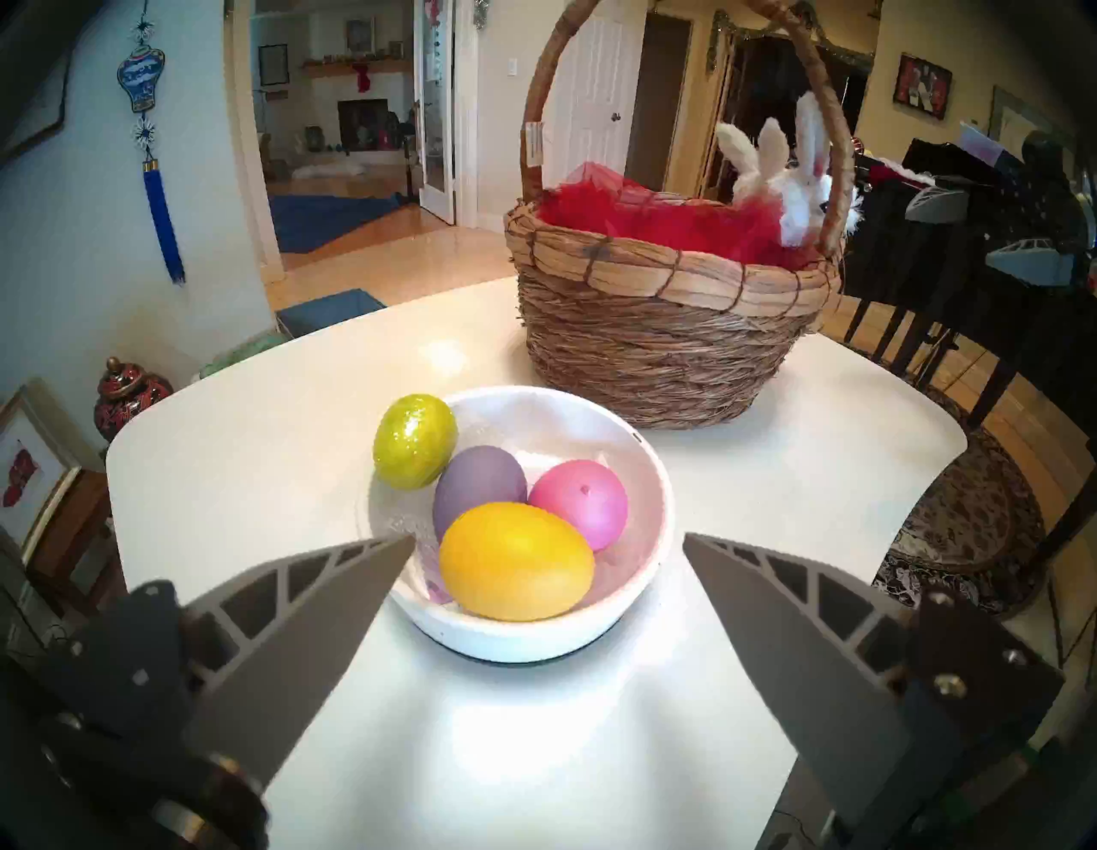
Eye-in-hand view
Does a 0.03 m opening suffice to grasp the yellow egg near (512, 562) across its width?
No
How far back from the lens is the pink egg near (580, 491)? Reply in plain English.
Looks like 0.164 m.
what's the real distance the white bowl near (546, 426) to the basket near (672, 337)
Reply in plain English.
About 0.089 m apart.
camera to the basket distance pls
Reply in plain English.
Its depth is about 0.238 m.
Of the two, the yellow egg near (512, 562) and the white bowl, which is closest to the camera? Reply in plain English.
The nearer one is the yellow egg.
